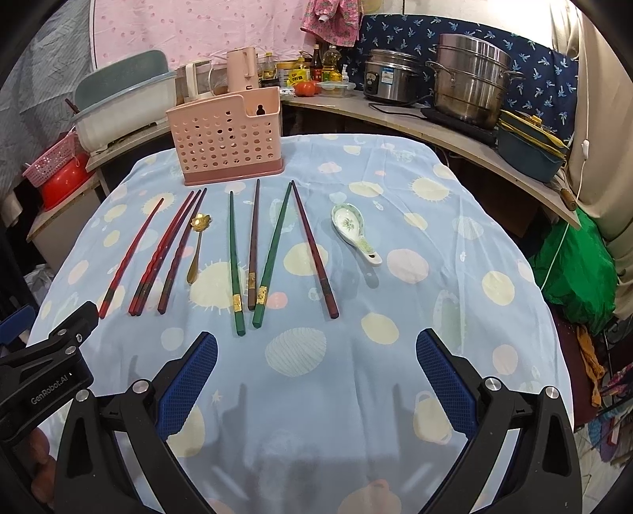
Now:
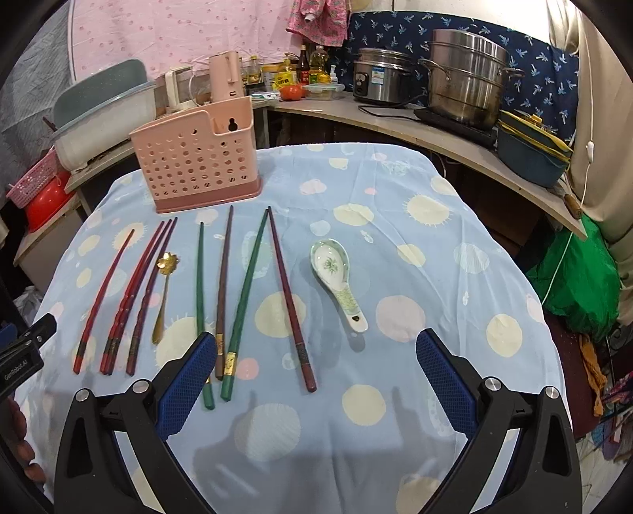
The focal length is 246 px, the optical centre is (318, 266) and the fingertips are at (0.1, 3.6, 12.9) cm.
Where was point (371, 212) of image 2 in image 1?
[381, 188]
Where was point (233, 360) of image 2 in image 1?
[264, 292]
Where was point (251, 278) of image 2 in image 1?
[279, 233]
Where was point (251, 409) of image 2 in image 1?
[280, 333]
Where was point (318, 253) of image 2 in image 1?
[337, 214]
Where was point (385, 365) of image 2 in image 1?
[396, 299]
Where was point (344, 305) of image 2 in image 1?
[361, 248]
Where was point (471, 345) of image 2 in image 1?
[469, 292]
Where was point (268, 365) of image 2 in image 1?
[296, 297]
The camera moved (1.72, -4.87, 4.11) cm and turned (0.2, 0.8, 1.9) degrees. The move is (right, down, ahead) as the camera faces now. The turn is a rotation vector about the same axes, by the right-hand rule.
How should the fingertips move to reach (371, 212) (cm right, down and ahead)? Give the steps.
Same point in image 1: (381, 188)
Lens distortion: too large to triangulate
Depth by eye ≈ 31.1 cm
Right of the camera ≈ 7.0 cm
Down from the camera ≈ -7.0 cm
Offset = (right, down, depth) - fingertips = (7.0, -7.0, 31.1) - (0.1, 3.6, 12.9) = (6.9, -10.6, 18.2) cm
Would closing now pinch that exact spot? no
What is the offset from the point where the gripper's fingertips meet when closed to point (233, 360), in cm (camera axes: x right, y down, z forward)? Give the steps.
Same point in image 1: (264, 292)
Lens distortion: too large to triangulate
Depth by eye ≈ 17.7 cm
Right of the camera ≈ -6.8 cm
Down from the camera ≈ 7.5 cm
Offset = (right, down, depth) - fingertips = (-6.8, 7.5, 17.7) - (0.1, 3.6, 12.9) = (-6.9, 3.9, 4.8) cm
Would closing now pinch that exact spot? no
